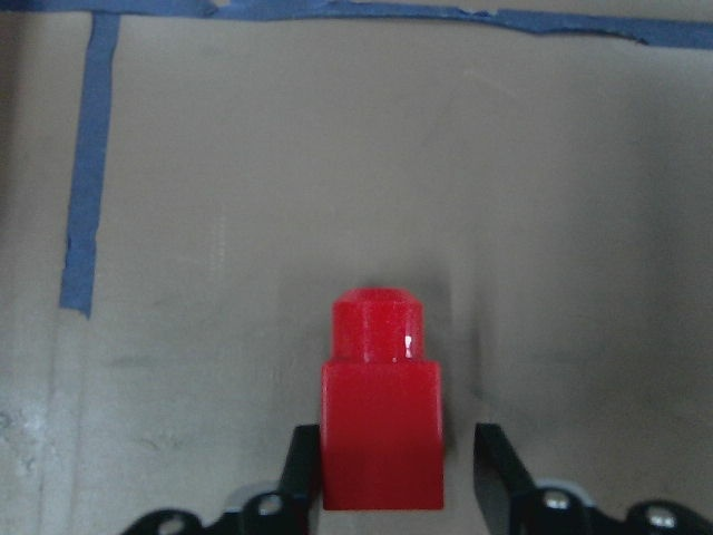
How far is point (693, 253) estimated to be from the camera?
0.564 ft

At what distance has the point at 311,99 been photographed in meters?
0.174

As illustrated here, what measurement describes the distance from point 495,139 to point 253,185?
82 millimetres

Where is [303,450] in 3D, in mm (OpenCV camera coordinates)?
(-15, 49, 140)

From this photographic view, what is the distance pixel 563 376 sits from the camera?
16.8 cm

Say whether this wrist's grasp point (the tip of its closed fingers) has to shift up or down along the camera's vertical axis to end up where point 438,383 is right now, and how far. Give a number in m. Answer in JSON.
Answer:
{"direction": "up", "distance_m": 0.027}

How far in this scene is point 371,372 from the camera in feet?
0.451

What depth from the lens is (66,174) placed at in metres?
0.170

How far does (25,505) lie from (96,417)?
3.5 centimetres

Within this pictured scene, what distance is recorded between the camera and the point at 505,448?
0.139m

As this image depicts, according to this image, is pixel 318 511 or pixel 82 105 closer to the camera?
pixel 318 511

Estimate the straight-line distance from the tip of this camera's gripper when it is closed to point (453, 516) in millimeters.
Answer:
29

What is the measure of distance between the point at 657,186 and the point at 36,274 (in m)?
0.207

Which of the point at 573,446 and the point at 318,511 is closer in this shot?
the point at 318,511

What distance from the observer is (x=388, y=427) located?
136mm

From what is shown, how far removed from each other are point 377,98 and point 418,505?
0.125 metres

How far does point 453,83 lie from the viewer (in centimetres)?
17.5

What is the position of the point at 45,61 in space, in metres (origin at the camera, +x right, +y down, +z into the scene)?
(-0.106, -0.069, 0.173)

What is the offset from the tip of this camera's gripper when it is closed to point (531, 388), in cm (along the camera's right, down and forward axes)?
(4.4, -1.9, 0.8)

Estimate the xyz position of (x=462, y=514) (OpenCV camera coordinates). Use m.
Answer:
(0.033, 0.078, 0.164)

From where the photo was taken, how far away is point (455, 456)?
16.6cm

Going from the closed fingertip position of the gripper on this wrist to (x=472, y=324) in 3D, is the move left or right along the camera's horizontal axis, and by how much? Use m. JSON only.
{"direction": "right", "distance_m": 0.025}

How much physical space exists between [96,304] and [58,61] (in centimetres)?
8.3

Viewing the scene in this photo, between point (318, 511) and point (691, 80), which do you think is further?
point (691, 80)

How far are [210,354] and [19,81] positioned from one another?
0.112 m
